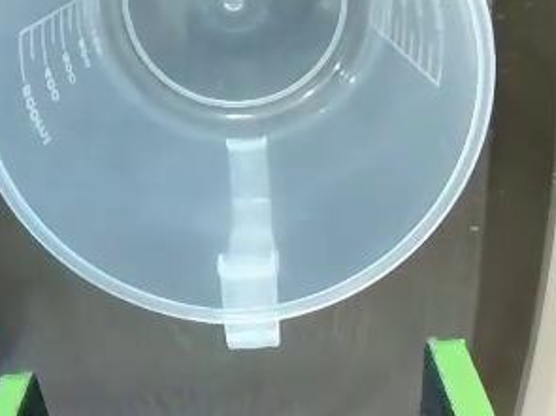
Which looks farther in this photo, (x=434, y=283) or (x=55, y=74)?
(x=434, y=283)

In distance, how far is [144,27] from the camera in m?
0.222

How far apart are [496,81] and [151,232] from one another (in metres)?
0.147

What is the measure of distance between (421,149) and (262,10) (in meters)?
0.101

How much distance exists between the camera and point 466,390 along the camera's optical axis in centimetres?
12.1

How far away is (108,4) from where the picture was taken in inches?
8.40

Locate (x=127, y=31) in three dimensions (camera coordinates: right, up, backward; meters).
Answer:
(-0.050, 0.060, -0.221)

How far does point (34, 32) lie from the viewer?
5.15 inches

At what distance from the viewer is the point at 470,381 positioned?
0.409 feet

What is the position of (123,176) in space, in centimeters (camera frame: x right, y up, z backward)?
(-3.5, 0.7, -15.4)

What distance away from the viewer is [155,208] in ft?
0.507

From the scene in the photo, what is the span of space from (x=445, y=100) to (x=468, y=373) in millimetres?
54

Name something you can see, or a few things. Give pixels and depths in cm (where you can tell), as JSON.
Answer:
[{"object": "dark tray", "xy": [513, 6], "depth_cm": 21.7}, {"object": "clear measuring beaker", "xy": [232, 42]}]

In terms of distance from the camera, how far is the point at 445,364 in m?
0.131

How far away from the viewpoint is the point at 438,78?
0.142m

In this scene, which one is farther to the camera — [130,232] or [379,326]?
[379,326]

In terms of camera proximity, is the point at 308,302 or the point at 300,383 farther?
the point at 300,383

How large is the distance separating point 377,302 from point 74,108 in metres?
0.164
